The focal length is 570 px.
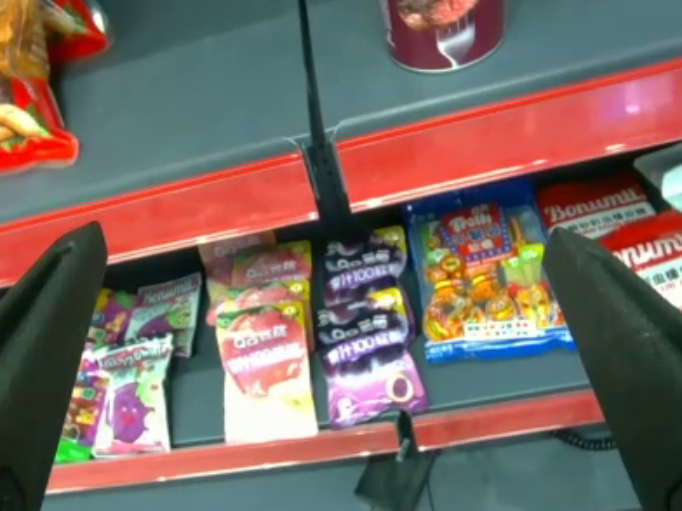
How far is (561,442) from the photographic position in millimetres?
981

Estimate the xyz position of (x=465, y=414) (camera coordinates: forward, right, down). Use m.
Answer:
(0.631, 0.134, 0.174)

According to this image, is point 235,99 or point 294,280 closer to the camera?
point 235,99

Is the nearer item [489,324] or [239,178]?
[239,178]

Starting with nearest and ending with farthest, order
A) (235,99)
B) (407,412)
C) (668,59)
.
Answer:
1. (668,59)
2. (235,99)
3. (407,412)

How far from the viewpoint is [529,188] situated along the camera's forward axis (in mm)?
752

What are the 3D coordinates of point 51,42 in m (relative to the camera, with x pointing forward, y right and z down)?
(0.437, -0.232, -0.171)

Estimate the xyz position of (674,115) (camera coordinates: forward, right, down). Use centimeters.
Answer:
(29.9, 16.4, -6.9)

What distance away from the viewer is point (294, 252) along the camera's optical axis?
0.773 m

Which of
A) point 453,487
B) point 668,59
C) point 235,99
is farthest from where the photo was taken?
point 453,487

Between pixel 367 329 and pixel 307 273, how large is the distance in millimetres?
116

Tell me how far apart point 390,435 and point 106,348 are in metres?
0.408

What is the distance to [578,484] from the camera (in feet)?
3.114

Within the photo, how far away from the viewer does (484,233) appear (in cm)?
71.2

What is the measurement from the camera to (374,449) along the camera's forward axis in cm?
67.4

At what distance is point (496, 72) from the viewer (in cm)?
30.7

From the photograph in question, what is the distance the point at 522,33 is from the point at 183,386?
0.593 m

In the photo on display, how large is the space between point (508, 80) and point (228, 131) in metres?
0.154

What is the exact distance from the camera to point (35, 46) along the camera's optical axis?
0.386 meters

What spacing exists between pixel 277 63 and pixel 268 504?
853 mm

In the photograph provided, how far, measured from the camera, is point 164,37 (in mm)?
424

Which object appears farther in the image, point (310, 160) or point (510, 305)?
point (510, 305)

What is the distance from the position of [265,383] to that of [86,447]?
294 millimetres
